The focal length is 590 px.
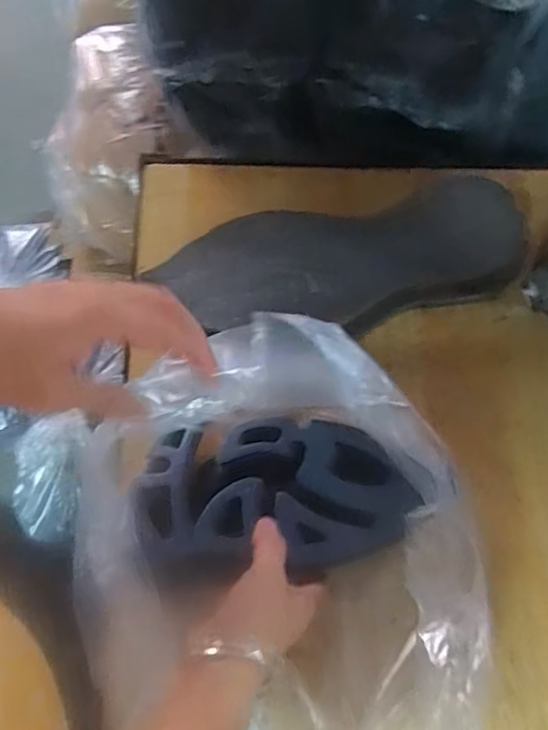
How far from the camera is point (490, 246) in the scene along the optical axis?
48.3cm

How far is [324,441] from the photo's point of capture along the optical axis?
17.76 inches

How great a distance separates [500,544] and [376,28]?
43.1 centimetres

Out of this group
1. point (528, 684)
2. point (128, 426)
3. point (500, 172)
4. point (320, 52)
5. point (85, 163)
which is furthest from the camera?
point (85, 163)

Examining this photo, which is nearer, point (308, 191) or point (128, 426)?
point (128, 426)

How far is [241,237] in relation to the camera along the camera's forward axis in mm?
477

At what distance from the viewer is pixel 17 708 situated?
31.8 cm

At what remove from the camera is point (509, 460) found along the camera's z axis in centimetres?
49.2

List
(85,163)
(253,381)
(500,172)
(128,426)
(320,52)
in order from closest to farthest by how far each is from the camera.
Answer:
1. (253,381)
2. (128,426)
3. (320,52)
4. (500,172)
5. (85,163)

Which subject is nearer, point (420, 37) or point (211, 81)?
point (420, 37)

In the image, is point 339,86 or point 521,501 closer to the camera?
point 521,501

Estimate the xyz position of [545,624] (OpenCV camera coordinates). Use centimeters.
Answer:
(21.5, 20.5, 46.2)

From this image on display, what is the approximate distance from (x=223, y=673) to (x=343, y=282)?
29.7 centimetres

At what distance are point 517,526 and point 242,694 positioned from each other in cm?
28.8

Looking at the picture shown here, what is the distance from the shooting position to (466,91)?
0.528 metres

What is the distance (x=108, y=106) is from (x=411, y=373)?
1.474 feet

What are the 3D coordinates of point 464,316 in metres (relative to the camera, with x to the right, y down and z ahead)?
(0.170, -0.044, 0.522)

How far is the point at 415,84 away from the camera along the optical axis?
1.684 ft

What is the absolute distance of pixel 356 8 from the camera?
1.504ft

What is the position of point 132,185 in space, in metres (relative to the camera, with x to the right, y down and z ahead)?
(-0.158, -0.201, 0.654)

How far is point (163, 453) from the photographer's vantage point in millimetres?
435

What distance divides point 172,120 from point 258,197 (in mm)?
179

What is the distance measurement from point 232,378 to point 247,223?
0.564 feet
